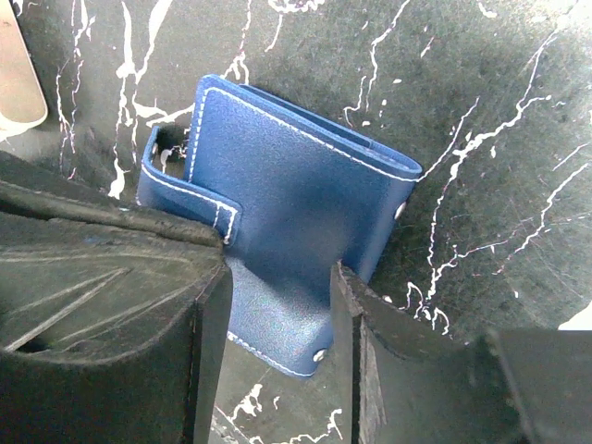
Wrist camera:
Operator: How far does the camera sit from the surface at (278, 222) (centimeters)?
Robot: I'd estimate 14.1 cm.
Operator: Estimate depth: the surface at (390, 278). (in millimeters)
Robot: The surface at (390, 278) sits about 149 mm away.
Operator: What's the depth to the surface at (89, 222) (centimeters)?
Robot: Its depth is about 12.9 cm.
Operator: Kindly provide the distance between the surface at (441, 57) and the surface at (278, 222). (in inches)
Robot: My estimate is 2.9 in.
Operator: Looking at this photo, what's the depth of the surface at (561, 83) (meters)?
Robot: I'd say 0.105 m.
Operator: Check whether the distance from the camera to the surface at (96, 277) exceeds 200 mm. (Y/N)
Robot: N
